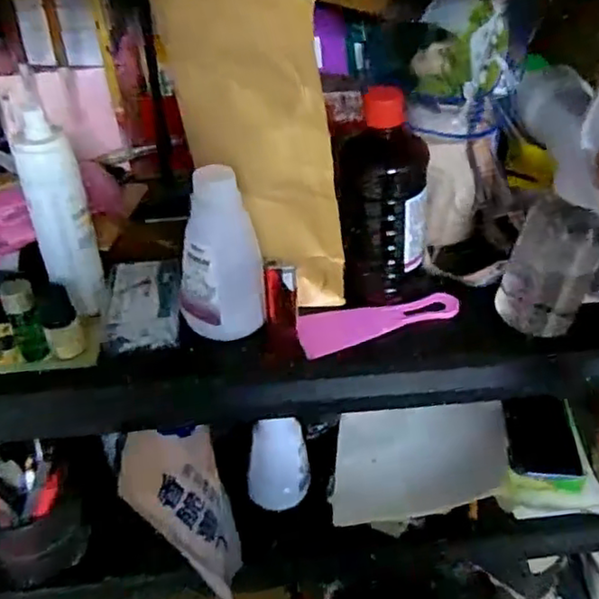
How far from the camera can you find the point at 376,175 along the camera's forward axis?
18.57 inches

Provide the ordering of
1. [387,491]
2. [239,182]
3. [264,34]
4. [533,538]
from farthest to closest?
[533,538] > [387,491] > [239,182] > [264,34]

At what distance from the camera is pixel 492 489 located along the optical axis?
2.218 feet

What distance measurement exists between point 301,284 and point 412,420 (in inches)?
10.47

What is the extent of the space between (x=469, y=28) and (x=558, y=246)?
19.0 cm

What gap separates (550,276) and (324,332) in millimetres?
185

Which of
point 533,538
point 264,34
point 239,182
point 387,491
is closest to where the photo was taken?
point 264,34

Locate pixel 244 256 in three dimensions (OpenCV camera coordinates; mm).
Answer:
(-40, -34, 489)

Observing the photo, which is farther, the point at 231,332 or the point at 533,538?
the point at 533,538

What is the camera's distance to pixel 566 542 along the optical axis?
0.90 m

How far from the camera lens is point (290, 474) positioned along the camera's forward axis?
680 millimetres

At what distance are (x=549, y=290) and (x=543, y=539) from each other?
55.8 cm

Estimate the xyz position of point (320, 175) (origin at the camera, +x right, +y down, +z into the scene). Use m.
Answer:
(0.015, -0.087, 0.437)

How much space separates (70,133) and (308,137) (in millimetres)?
303

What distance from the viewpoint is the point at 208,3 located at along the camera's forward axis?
394 mm

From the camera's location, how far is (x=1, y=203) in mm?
534

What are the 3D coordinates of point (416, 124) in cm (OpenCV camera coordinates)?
(9.7, -14.7, 51.5)

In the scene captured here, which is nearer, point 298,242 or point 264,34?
point 264,34

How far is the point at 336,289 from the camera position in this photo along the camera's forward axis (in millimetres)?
550

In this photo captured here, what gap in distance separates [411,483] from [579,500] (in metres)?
0.18

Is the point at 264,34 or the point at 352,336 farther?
the point at 352,336

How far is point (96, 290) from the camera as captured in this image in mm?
519

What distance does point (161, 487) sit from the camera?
52.6 cm
